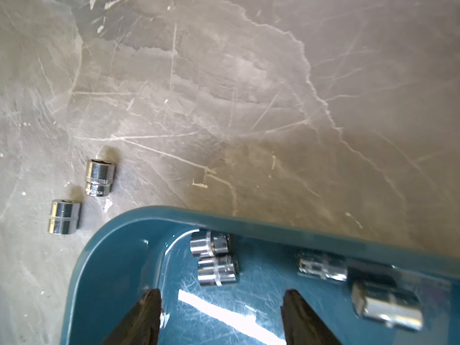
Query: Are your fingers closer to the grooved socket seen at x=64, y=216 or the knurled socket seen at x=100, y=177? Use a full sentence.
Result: Of the two candidates, the grooved socket seen at x=64, y=216 and the knurled socket seen at x=100, y=177, the one nearest the TCP is the knurled socket.
